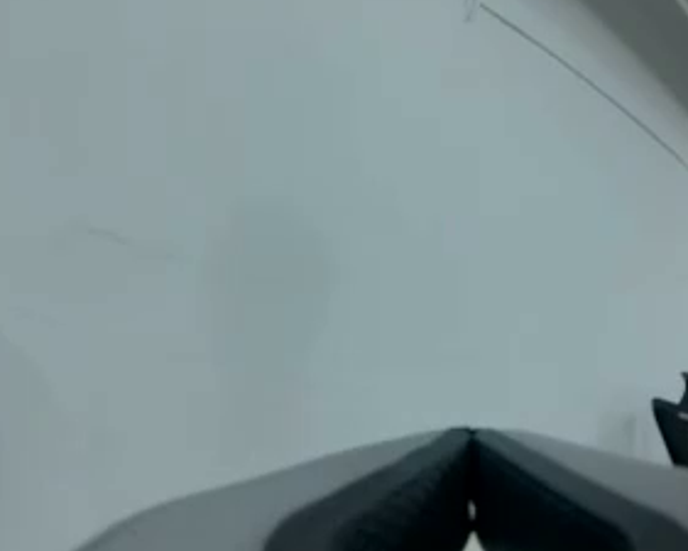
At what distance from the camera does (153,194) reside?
29.44 inches

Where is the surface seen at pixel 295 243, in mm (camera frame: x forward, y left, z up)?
(830, 109, 69)

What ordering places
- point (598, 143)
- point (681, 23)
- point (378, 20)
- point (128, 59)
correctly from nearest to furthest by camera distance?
point (128, 59), point (378, 20), point (598, 143), point (681, 23)

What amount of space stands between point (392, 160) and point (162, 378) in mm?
712

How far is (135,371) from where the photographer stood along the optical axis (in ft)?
2.398

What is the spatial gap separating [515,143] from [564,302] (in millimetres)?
554

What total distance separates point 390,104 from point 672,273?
1.533 metres

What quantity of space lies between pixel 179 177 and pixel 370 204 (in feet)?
1.395

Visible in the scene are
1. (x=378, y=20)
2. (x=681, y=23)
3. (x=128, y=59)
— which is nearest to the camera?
(x=128, y=59)

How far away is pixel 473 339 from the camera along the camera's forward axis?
3.125ft

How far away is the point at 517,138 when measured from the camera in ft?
3.347

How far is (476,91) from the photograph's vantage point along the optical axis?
97.7 cm

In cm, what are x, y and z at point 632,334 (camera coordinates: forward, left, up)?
(117.1, -113.5, -26.2)

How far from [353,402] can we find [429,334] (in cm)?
25.3

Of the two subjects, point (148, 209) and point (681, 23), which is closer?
point (148, 209)

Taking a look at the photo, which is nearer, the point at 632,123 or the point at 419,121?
the point at 419,121

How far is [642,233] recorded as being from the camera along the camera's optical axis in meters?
1.210

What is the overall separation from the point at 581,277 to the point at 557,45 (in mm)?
920

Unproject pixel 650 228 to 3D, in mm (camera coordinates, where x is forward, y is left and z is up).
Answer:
(1232, -1317, 195)

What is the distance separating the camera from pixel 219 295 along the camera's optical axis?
0.784 meters

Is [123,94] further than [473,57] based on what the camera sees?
No

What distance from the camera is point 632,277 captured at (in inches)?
46.46

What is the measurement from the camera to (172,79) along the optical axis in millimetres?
754
